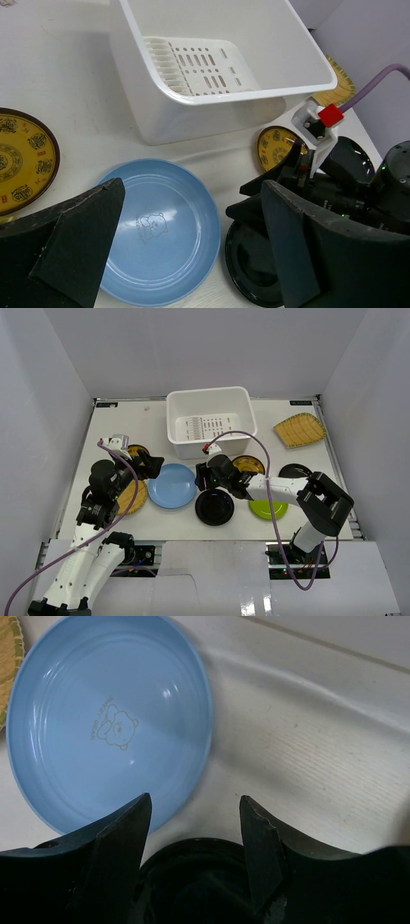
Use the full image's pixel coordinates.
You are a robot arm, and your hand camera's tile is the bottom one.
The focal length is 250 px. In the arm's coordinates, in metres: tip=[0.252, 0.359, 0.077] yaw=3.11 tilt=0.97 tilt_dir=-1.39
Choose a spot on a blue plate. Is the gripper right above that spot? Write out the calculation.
Blue plate: at (109, 725)
Where the gripper would land: (217, 798)
Gap right in the image: about -0.102 m
Gap up in the image: about 0.065 m
Image right, in the arm's axes = (cos(yaw), sin(yaw)) = (cos(3.11), sin(3.11)) = (-1.000, 0.032)
Image up, in the arm's axes = (-sin(yaw), cos(yaw)) = (-0.032, -1.000)
Move = gap right * image right + gap up * image up = -0.102 * (-1.000, 0.032) + 0.065 * (-0.032, -1.000) = (0.100, -0.068) m
Target = tip + move = (0.252, 0.359) + (0.100, -0.068) = (0.352, 0.291) m
Distance to move = sqrt(0.100^2 + (-0.068)^2) = 0.121 m
Lined up (within 0.02 m)? 0.121 >= 0.02, so no
